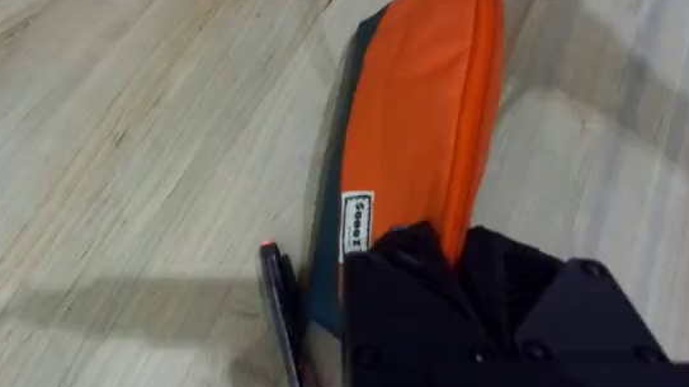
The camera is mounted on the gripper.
Pixel (642,240) and the dark pen at (283,329): which is further from the camera? Answer: Pixel (642,240).
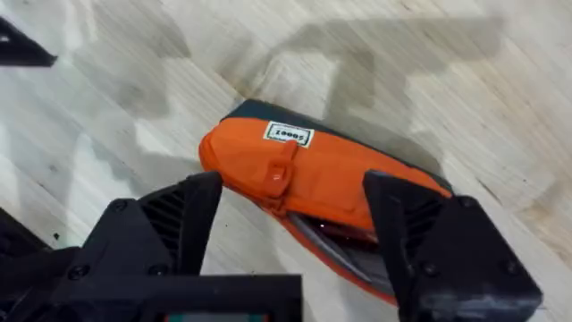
Pixel (73,228) and pixel (317,162): which is further from the camera? Answer: Pixel (73,228).
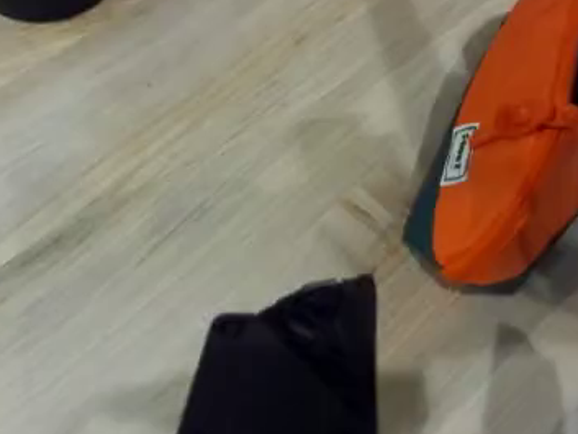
The orange bag at (547,126) and the small white label at (464,154): which is further from the camera? Answer: The small white label.
